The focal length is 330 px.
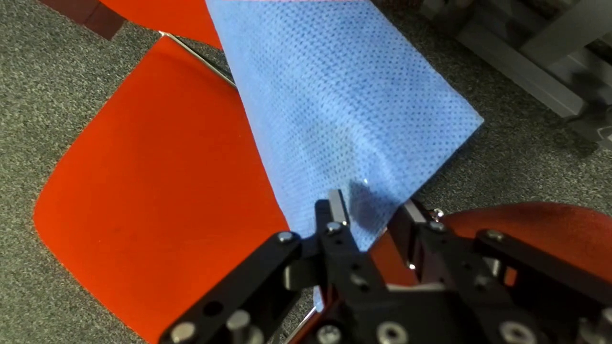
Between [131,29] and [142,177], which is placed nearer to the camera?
[142,177]

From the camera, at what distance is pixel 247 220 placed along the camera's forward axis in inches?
20.75

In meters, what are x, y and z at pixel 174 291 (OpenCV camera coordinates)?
(-0.207, 0.197, 0.536)

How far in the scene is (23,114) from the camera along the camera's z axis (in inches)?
42.97

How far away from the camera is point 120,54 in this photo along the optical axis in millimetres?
1054

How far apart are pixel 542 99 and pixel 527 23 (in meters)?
0.193

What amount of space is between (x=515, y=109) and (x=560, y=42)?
0.208 m

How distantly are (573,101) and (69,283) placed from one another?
1525mm

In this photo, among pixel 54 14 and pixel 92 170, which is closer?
pixel 92 170

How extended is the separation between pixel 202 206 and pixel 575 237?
18.76 inches

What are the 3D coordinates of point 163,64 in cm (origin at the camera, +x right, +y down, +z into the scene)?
(-23.6, -18.4, 56.3)

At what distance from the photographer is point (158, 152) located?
0.550m

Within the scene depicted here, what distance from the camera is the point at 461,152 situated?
90.7 cm

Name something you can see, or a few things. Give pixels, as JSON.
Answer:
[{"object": "cloth", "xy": [330, 104]}]

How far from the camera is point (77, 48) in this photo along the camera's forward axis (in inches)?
42.20

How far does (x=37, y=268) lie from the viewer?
1.072 m

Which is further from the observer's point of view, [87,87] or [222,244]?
[87,87]

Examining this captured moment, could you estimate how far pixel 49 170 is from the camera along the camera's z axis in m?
1.075
